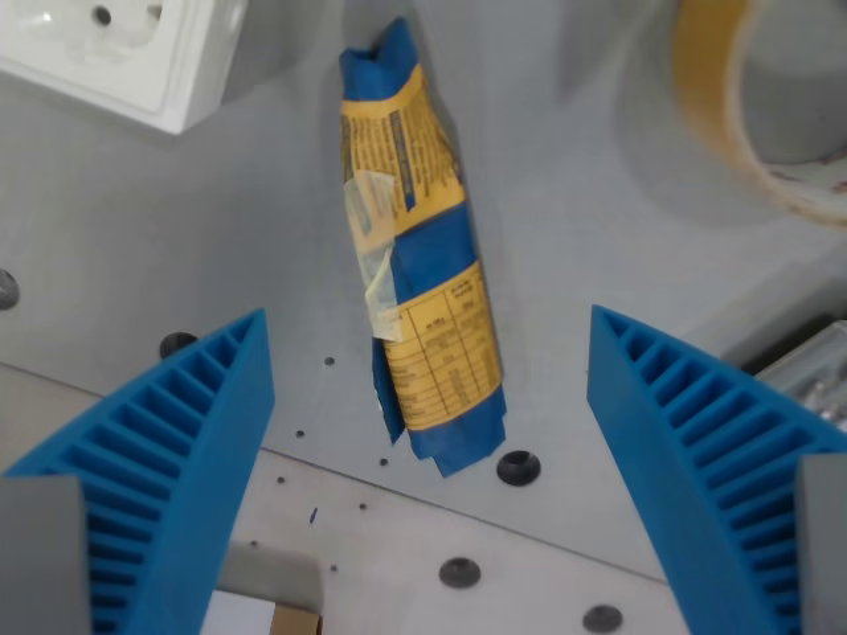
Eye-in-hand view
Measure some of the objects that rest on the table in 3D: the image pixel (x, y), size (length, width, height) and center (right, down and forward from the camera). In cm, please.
blue and yellow wrapper: [441, 380], [15.0, 4.2, 3.6], [0.1, -1.7, 27.0] cm

